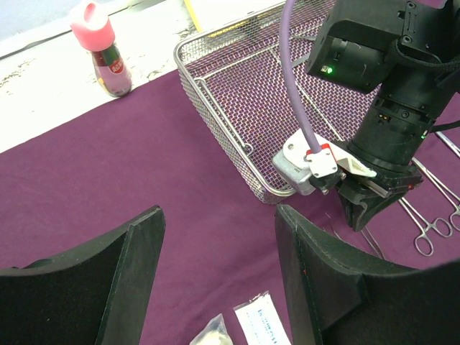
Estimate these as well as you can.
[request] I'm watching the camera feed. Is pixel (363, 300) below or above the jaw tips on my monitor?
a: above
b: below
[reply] b
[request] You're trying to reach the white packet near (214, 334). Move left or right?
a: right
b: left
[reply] b
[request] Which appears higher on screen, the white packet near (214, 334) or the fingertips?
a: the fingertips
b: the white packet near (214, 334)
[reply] a
